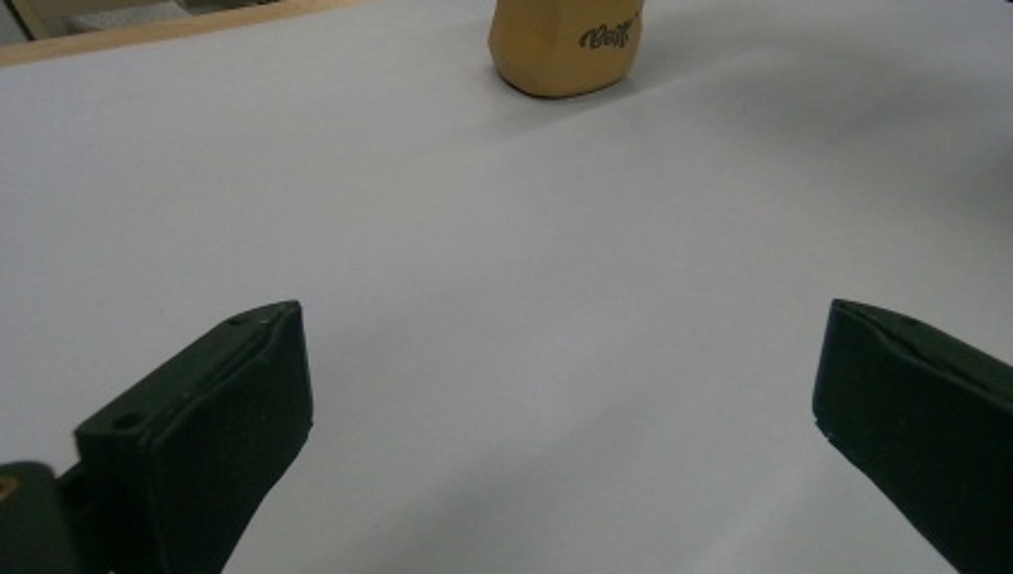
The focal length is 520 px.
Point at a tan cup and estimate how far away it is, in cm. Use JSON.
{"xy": [567, 44], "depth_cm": 26.2}
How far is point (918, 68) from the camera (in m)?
0.339
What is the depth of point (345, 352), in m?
0.166
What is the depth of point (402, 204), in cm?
21.9
